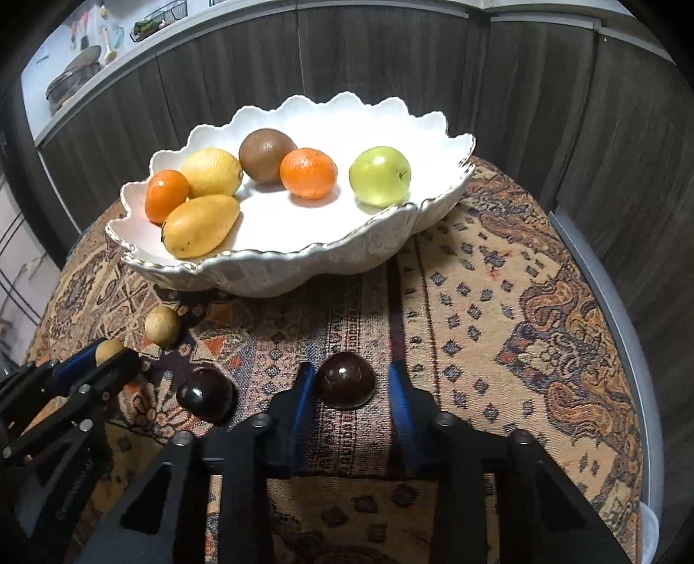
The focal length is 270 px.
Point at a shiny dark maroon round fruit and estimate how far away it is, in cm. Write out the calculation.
Pixel: (345, 380)
Opposite edges: (316, 380), (375, 380)
Size in the image = 375 - 316 = 59 px
Actual size ~ 2.6 cm
Depth = focal length * actual size / size in the image = 270 * 2.6 / 59 = 11.9 cm
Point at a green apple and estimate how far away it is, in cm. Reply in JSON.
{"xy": [379, 175], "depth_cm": 17.3}
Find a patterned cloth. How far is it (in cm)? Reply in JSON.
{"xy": [495, 322], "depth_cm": 14.3}
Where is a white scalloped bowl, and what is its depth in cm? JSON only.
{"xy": [283, 239], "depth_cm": 18.9}
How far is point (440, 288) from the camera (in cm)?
16.2
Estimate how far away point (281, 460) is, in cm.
6.4
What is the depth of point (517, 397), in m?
0.114
